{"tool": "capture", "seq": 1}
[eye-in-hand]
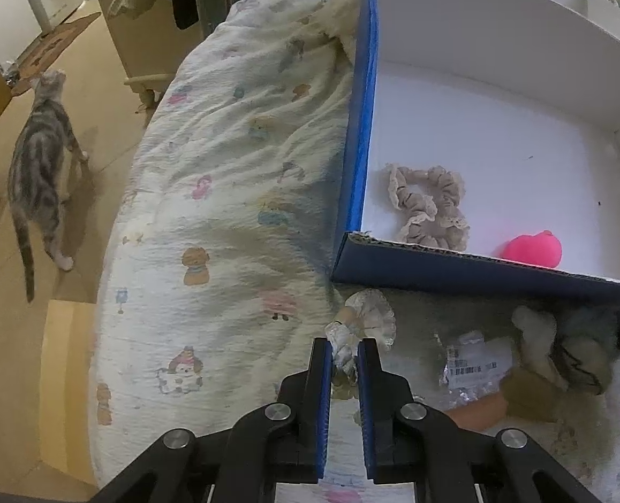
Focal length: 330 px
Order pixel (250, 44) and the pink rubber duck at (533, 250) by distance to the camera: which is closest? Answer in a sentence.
The pink rubber duck at (533, 250) is closer to the camera.
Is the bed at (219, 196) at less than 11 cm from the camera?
No
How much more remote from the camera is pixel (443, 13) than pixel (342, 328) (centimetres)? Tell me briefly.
6 cm behind.
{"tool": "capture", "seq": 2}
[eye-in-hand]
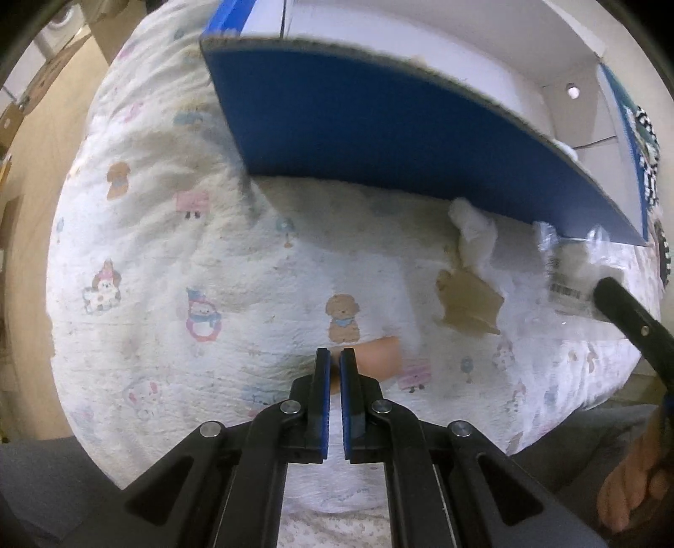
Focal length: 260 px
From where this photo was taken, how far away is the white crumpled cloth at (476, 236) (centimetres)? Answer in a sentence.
The depth is 14 cm.
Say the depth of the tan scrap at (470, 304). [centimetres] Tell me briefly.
16 cm or so.
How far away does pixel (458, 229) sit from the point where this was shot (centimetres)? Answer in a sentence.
The camera is 17 cm from pixel (458, 229).
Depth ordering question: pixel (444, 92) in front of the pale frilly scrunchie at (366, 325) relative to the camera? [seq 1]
No
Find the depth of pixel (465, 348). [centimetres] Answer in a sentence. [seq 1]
I'd say 20 cm.
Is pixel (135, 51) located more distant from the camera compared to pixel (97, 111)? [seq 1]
No
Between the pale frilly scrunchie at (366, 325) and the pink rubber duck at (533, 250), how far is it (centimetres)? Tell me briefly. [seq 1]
Looks like 15 cm.
